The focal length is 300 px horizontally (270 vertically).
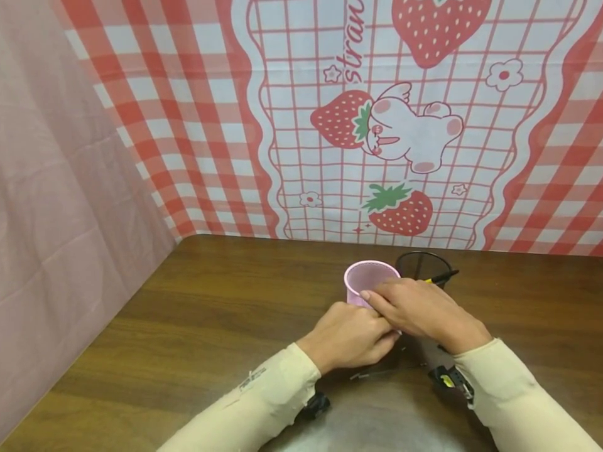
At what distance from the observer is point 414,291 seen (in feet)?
1.314

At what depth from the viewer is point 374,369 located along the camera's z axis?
461mm

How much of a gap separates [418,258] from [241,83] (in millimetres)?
444

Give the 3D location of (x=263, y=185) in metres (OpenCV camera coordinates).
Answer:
(-0.077, -0.092, 0.627)

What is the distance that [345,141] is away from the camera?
1.770 ft

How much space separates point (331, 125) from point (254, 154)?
0.156m

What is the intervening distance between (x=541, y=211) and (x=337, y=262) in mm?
413

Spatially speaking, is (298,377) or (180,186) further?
(180,186)

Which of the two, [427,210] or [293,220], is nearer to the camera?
[427,210]

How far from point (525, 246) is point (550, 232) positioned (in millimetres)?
55

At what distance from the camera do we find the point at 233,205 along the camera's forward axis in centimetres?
69.1

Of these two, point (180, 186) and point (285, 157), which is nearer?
point (285, 157)

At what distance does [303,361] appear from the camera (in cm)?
37.4

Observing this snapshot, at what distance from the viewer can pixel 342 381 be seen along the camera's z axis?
0.450 metres

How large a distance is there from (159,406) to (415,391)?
358 mm

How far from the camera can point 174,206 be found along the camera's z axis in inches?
27.92

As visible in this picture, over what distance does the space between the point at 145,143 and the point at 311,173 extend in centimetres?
32.1

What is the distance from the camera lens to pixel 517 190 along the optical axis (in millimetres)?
535

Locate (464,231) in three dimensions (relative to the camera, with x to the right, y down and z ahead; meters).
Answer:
(0.345, 0.012, 0.630)

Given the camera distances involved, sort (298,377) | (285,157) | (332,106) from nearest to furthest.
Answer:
1. (298,377)
2. (332,106)
3. (285,157)

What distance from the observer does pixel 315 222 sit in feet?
2.273

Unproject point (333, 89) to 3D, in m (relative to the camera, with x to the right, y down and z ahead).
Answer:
(0.051, -0.237, 0.474)

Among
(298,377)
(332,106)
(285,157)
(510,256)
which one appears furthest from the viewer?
(510,256)
